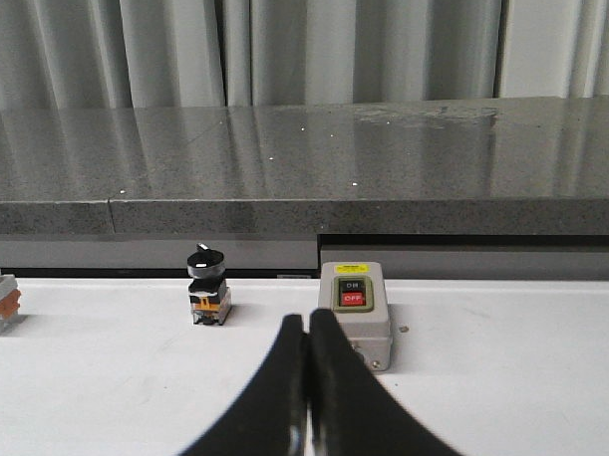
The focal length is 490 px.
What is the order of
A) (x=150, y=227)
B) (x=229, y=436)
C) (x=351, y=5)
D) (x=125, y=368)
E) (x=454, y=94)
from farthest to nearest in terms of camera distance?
(x=454, y=94) → (x=351, y=5) → (x=150, y=227) → (x=125, y=368) → (x=229, y=436)

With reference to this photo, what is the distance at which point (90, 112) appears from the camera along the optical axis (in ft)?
3.56

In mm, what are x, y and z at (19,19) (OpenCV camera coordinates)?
(-647, -474, 1110)

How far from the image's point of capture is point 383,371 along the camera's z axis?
0.40 metres

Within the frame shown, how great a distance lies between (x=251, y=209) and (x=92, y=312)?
0.19 m

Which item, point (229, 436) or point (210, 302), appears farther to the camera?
point (210, 302)

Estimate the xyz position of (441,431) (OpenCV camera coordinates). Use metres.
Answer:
(0.094, 0.140, 0.344)

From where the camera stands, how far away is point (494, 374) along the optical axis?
392 millimetres

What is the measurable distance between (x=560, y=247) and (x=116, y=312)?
1.503ft

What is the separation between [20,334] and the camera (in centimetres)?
47.0

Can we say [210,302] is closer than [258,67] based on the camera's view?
Yes

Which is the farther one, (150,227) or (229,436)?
(150,227)

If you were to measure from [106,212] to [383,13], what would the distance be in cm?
78.5

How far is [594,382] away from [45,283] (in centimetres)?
54.6

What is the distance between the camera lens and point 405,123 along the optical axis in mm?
849

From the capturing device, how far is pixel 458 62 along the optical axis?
105.6 cm

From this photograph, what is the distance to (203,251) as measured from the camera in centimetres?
46.6

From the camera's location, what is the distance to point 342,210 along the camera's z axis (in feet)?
1.65

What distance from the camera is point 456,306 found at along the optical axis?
48.4 cm

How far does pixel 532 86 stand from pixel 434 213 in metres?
0.68

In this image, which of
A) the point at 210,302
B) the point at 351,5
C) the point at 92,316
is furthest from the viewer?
the point at 351,5

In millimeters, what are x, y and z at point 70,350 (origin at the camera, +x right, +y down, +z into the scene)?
(-209, 109, 443)

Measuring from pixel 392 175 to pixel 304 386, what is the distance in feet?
1.66
